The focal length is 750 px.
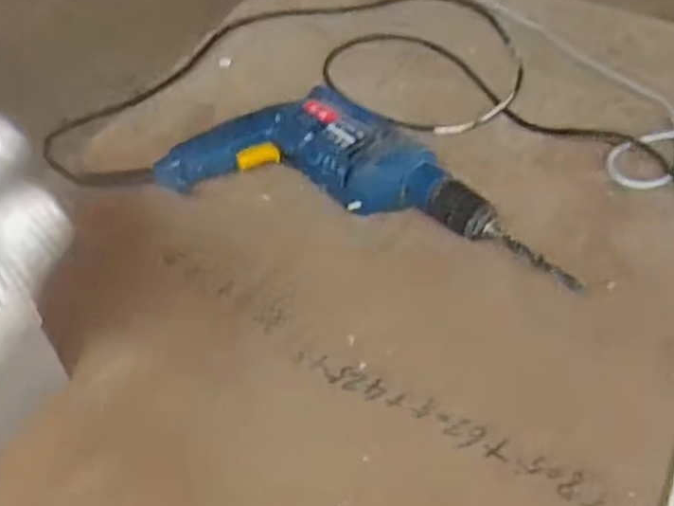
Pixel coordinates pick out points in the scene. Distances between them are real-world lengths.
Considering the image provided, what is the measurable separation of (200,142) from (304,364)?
0.254 meters

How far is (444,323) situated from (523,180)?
0.195m

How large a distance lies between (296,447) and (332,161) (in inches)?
10.20

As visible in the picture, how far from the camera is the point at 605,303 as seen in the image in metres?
0.629

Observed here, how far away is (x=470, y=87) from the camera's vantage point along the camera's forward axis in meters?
0.842

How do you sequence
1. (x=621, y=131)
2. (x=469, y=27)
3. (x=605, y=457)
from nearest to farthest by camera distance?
(x=605, y=457), (x=621, y=131), (x=469, y=27)

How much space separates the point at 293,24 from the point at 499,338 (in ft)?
1.620

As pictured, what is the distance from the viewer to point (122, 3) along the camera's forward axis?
2.139 meters

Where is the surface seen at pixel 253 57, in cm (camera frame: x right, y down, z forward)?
(-9.7, -22.7, 87.3)

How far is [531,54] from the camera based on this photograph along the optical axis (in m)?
0.870

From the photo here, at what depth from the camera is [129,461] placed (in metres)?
0.548

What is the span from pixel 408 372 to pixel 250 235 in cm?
19.1

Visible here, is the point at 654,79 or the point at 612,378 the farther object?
the point at 654,79

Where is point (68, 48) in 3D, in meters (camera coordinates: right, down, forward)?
(-0.729, -0.554, 2.042)

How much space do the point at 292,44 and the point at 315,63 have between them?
46 millimetres

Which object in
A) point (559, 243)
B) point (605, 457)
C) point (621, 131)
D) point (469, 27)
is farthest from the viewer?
point (469, 27)

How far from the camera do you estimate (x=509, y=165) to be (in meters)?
0.750

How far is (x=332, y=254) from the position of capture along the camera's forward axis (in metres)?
0.667

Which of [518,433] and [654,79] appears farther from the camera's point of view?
[654,79]

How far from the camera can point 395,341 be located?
61.8 centimetres

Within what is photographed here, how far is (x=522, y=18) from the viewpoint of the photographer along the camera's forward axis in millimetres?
895

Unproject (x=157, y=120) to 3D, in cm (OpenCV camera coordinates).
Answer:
(-19.1, -14.1, 80.1)

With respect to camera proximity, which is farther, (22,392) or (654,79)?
(654,79)
